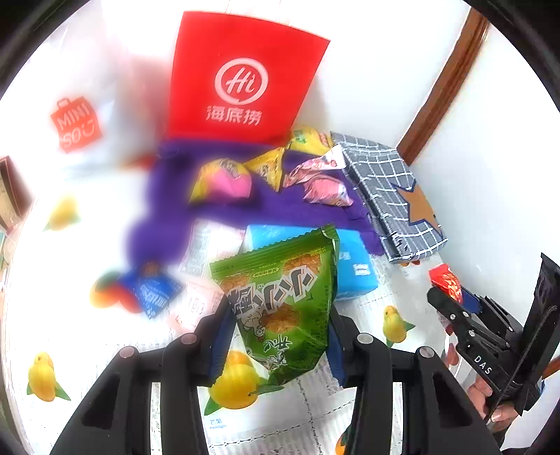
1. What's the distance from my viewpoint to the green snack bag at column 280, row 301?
9 cm
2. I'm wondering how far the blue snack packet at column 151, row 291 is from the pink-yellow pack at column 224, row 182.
15 cm
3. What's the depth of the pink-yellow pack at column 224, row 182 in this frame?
25 cm
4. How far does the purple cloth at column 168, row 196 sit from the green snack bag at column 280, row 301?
24 cm
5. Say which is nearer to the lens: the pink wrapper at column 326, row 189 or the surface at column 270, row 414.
The surface at column 270, row 414
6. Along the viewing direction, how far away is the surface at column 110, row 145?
24 cm
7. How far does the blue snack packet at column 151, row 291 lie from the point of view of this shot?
20 cm
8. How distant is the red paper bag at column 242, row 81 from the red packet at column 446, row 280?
38 cm
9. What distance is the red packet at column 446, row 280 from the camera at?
16 cm
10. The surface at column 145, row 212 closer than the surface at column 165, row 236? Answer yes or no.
No
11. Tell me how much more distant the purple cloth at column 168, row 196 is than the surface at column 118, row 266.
5 cm
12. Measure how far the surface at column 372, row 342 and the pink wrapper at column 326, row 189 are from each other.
31 cm
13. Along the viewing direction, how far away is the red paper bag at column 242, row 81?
26 cm
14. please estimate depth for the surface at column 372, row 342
7 cm
